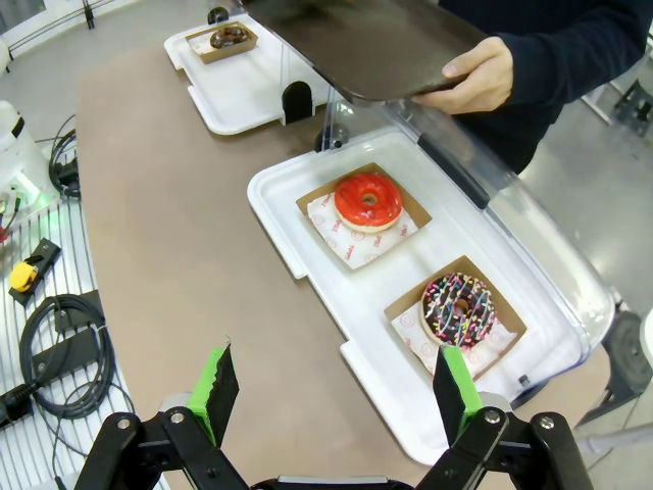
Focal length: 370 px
Input: Seen from the camera, does the sprinkled donut near (459, 315) have to move closer or farther to get over to the cardboard box near (209, 55)?
Output: Farther
Input: Destination is the sprinkled donut near (459, 315). Moving the white tray near (235, 91) there: closer to the camera or farther from the camera?
Output: Closer
Input: Which way, left or right, should the sprinkled donut near (459, 315) be dragged across the image to reach the white tray near (235, 91)?
Output: Left
Input: vertically in the picture, does the sprinkled donut near (459, 315) go down or up to reach the white tray near (235, 91)?
Output: Up
Input: If someone slid the red donut near (368, 199) over to the white tray near (235, 91), would it travel up or down in the frame?
Output: Up
Input: Is the red donut near (368, 199) narrow enough to fit between the fingers when they open to 5 centimetres?
Output: No
